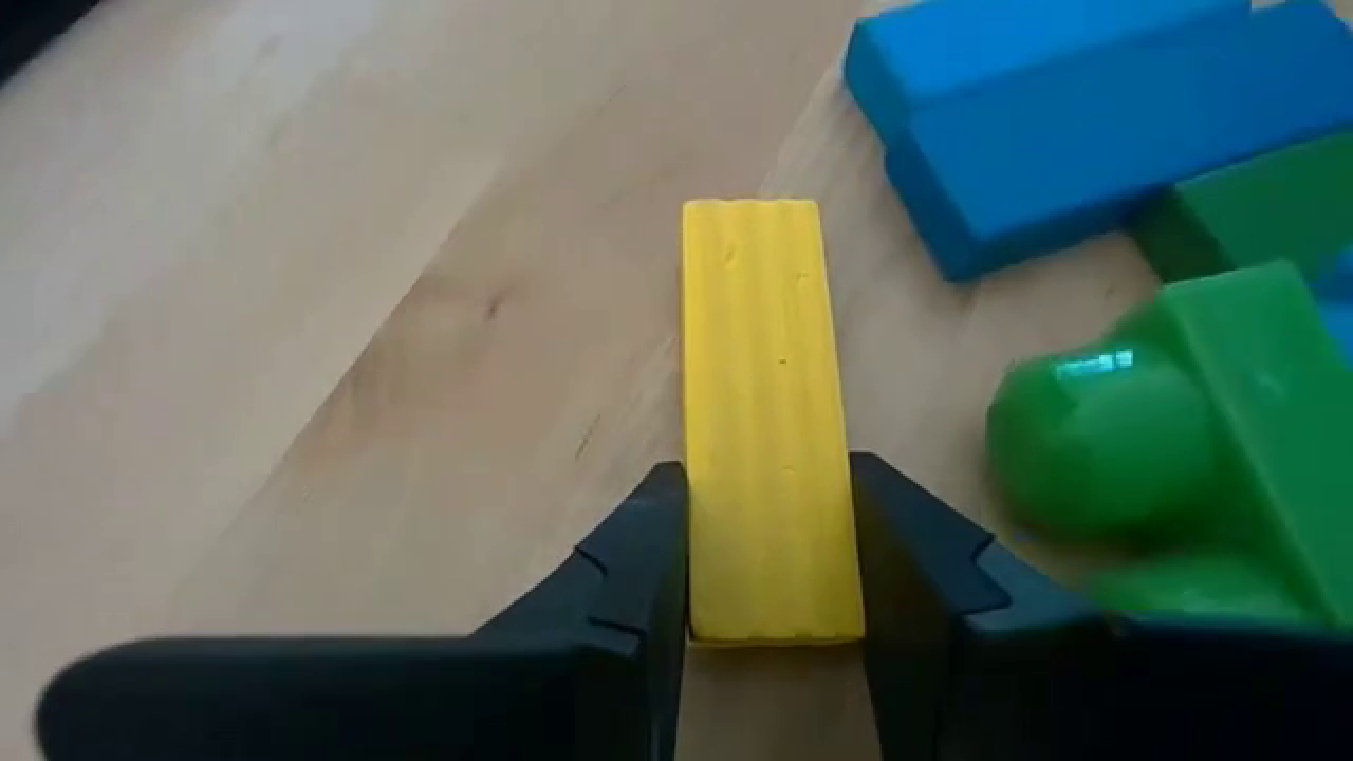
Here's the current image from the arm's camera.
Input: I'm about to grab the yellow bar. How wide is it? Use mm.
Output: 23 millimetres
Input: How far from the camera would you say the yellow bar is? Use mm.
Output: 101 millimetres
